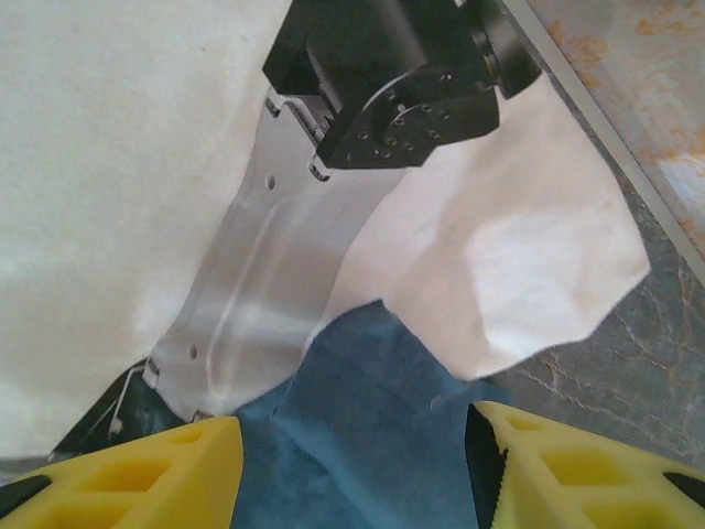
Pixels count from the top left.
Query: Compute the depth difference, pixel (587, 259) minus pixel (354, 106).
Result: Around 2.5 centimetres deeper.
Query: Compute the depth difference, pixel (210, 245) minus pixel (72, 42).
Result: Around 2.4 centimetres deeper.
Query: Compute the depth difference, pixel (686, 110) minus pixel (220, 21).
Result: Around 9.3 centimetres deeper.
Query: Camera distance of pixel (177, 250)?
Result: 11.8 centimetres, roughly.
